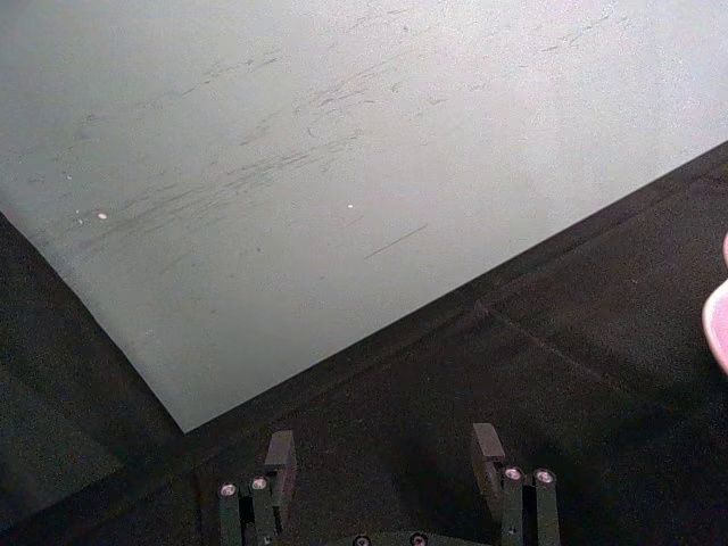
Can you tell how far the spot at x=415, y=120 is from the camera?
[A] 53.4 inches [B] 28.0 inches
B
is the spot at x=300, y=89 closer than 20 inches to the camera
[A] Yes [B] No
B
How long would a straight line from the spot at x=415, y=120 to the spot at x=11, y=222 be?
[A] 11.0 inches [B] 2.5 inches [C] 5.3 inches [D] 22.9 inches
D
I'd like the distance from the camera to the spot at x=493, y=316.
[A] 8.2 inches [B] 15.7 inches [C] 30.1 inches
B
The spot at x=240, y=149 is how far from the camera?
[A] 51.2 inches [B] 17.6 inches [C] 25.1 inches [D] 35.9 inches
C
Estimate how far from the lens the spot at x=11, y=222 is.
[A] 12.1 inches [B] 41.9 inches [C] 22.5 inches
C
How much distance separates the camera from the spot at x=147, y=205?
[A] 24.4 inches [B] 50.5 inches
A
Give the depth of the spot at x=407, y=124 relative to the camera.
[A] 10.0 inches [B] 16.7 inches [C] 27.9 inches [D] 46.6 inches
C
